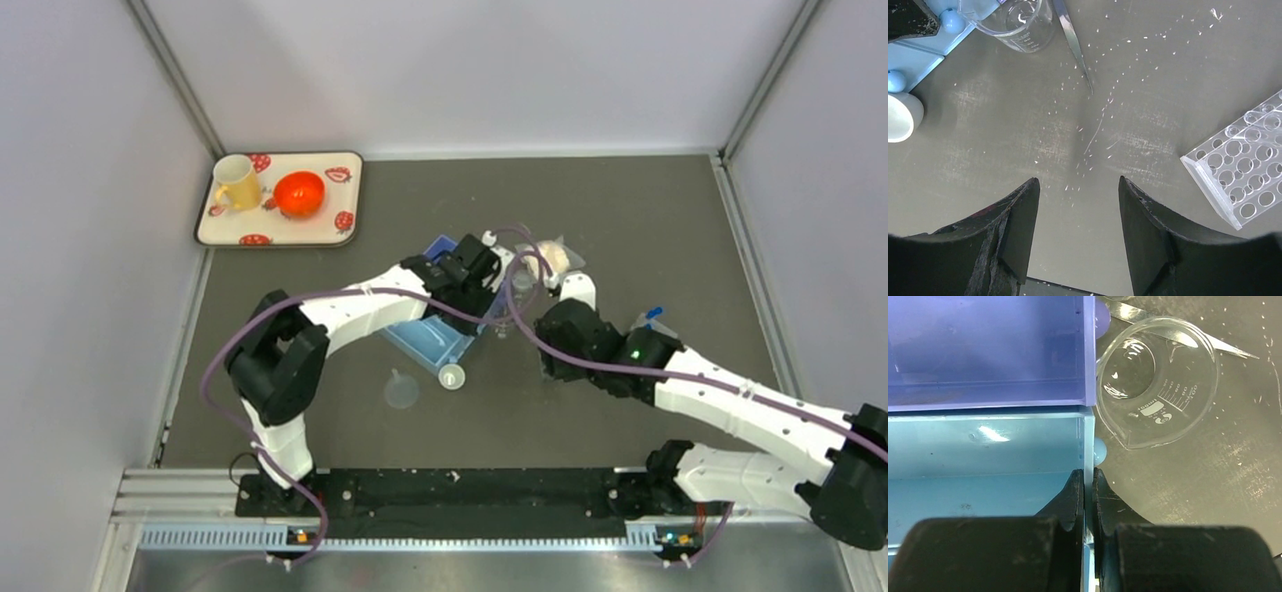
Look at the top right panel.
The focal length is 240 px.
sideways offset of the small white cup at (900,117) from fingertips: left: 160 mm
